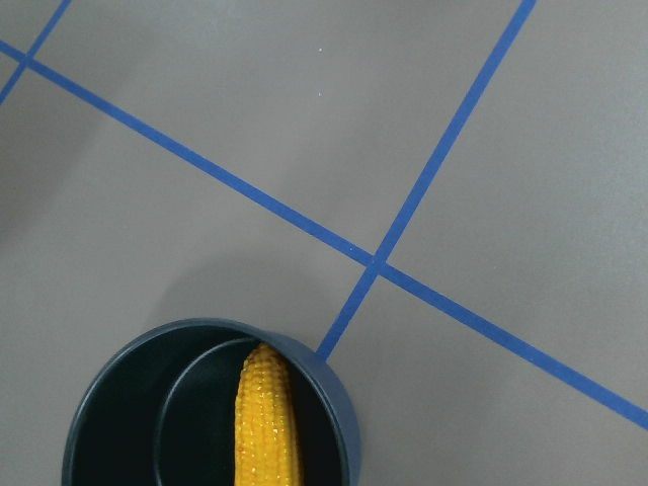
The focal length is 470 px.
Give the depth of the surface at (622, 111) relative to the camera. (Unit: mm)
332 mm.
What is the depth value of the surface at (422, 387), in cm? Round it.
32 cm.
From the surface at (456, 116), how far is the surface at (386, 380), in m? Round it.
0.20 m.
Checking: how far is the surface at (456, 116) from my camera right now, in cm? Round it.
36 cm.
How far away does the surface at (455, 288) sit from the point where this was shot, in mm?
332 mm.
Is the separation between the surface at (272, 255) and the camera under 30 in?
Yep.
